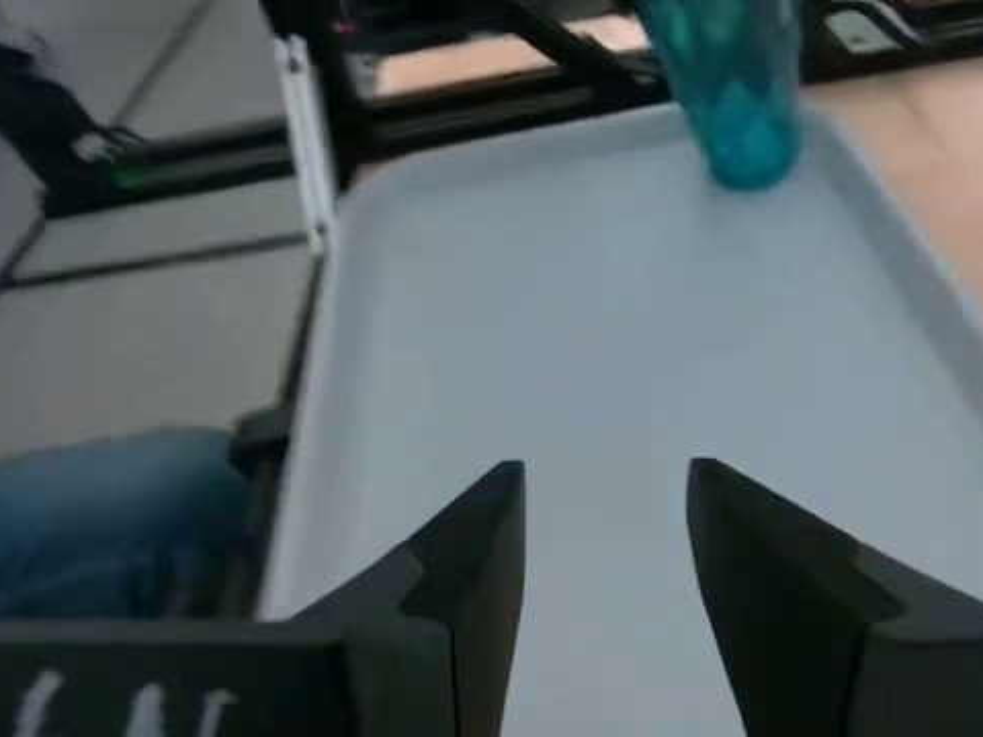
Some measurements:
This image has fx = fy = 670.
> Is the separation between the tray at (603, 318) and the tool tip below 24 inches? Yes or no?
yes
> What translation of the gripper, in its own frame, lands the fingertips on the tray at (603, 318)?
right: 1.1 inches; down: 2.1 inches; forward: 11.3 inches
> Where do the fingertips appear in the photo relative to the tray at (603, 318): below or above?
below
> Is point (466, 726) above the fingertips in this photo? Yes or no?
no
